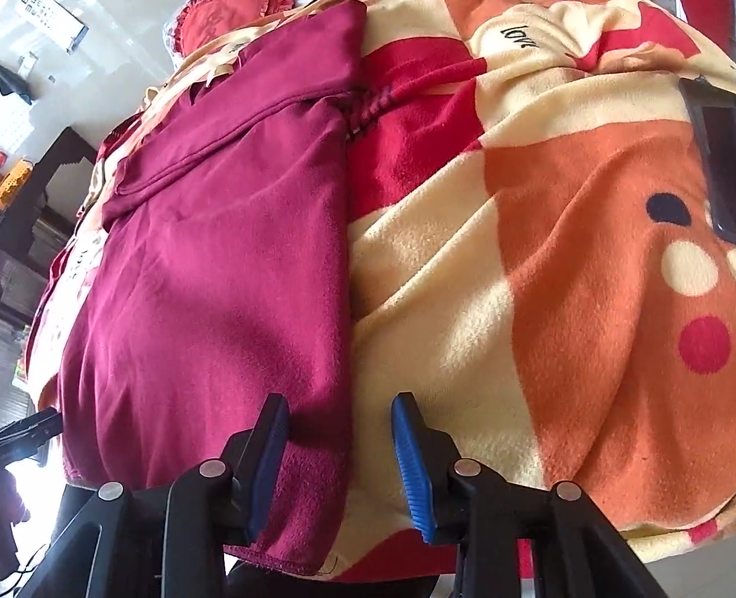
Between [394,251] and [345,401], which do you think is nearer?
[345,401]

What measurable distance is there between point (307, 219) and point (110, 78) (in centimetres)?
181.0

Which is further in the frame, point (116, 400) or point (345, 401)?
point (116, 400)

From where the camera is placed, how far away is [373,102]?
0.231m

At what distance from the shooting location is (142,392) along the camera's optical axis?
0.622ft

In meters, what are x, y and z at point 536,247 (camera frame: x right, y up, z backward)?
(0.080, 0.025, -0.149)

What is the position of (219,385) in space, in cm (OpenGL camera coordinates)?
(-7.6, -4.4, -16.3)

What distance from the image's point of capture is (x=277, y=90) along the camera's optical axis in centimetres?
28.0

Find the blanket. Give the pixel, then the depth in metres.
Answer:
[538, 274], 0.136 metres

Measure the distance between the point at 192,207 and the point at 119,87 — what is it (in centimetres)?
165.2

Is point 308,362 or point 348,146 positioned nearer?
point 308,362

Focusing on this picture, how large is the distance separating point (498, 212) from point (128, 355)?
257mm

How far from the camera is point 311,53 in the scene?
0.274m

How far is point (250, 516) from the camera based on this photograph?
62 mm

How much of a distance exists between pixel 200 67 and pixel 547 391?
66.2 centimetres

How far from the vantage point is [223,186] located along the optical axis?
0.267 meters

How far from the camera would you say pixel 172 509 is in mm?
55

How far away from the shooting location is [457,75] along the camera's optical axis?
21.6cm
